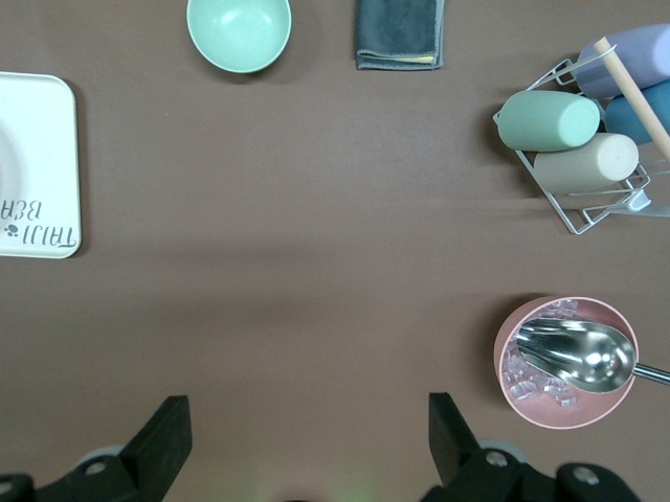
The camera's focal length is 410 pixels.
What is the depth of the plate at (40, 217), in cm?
59.8
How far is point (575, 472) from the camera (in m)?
0.10
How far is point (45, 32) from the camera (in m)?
0.57
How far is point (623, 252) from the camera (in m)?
0.63
